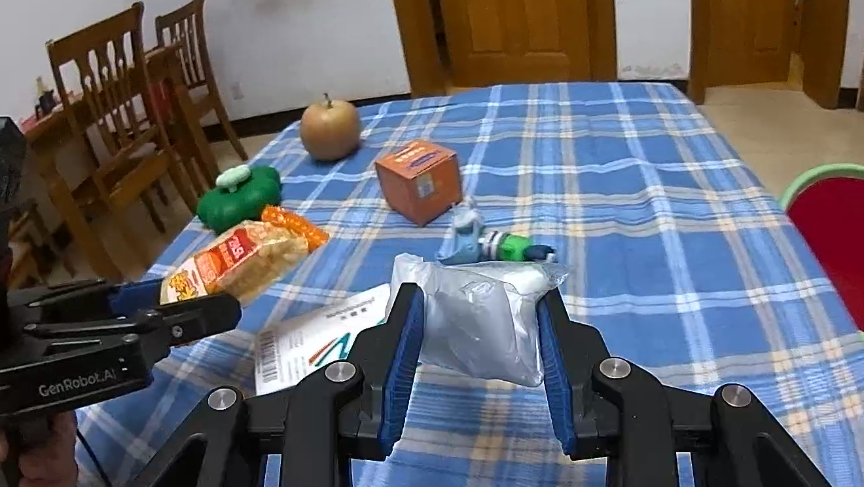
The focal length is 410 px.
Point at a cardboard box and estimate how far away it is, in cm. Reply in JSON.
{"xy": [419, 176], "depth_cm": 27.9}
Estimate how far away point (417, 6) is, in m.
1.761
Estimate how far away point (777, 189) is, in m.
1.113
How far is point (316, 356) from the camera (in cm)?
17.8
